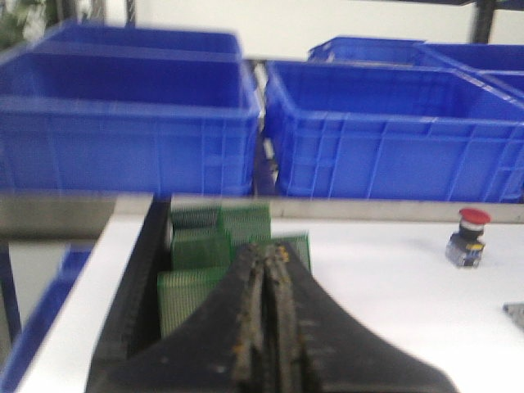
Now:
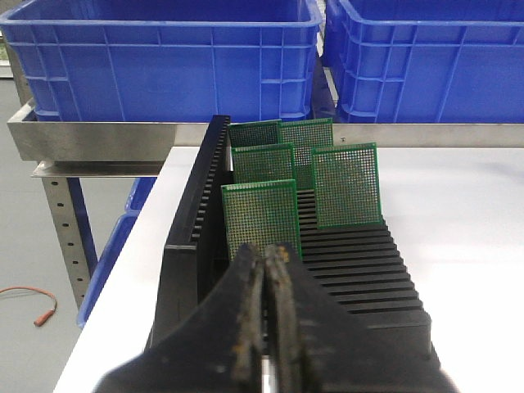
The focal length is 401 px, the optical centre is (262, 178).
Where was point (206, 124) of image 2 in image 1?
[148, 198]
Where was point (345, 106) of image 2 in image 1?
[284, 180]
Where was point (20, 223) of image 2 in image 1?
out of view
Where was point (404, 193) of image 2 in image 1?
[337, 271]
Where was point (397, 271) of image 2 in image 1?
hidden
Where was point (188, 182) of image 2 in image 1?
[124, 279]
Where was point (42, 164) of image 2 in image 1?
out of view
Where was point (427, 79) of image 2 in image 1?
[356, 162]
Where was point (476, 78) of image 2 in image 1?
[398, 161]
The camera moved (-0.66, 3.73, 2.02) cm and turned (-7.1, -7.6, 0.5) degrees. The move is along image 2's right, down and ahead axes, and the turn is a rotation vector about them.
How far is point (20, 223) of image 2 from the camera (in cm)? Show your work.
Match in image 1: out of view, so can't triangulate
Estimated depth ≈ 175.9 cm
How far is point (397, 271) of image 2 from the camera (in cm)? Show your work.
Match in image 1: hidden, so can't triangulate
Estimated depth ≈ 31.6 cm
